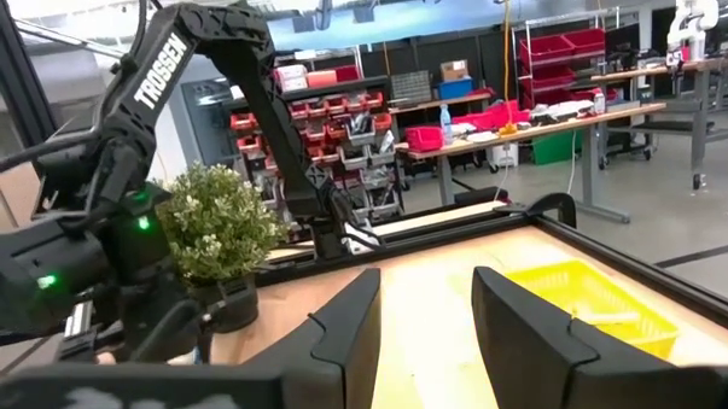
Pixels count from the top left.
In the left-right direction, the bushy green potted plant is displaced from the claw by 210 mm to the left.
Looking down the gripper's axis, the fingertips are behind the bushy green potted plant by 333 mm.
